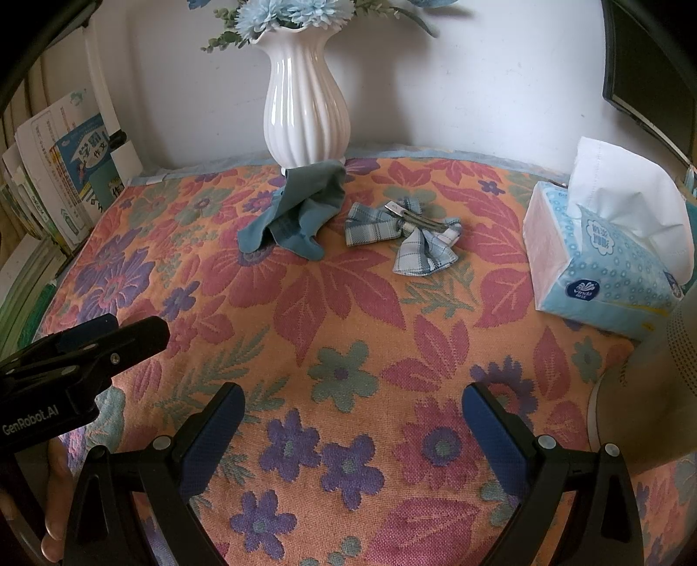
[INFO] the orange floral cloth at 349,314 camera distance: 15cm
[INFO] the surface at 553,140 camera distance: 25cm
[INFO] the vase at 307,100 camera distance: 19cm
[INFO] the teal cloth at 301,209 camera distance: 19cm
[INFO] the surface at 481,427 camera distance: 9cm
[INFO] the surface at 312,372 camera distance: 13cm
